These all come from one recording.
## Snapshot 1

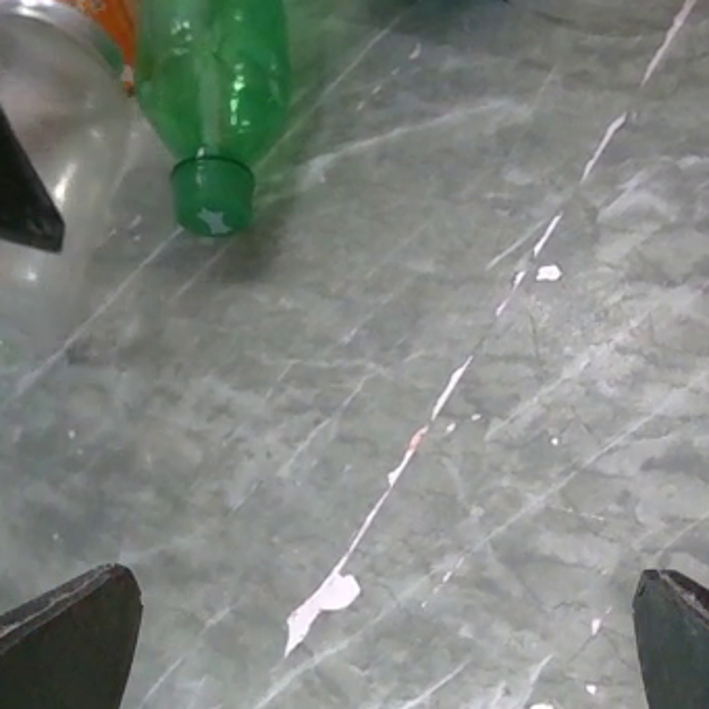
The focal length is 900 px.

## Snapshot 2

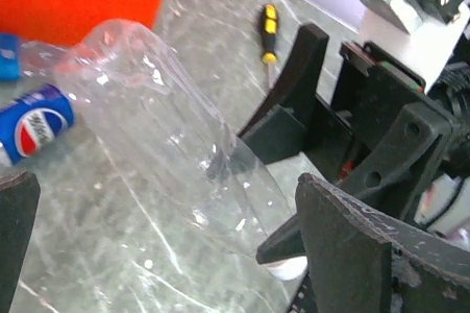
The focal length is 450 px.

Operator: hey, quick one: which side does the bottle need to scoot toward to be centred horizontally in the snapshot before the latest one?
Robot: right
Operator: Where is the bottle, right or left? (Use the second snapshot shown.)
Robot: left
